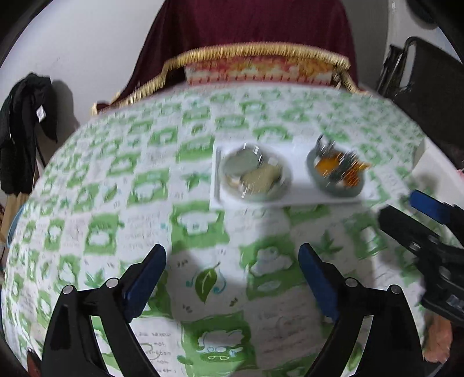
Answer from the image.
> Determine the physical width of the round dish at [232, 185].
Just about 6.7 centimetres.
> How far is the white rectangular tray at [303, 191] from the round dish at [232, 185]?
Close to 6.6 centimetres.
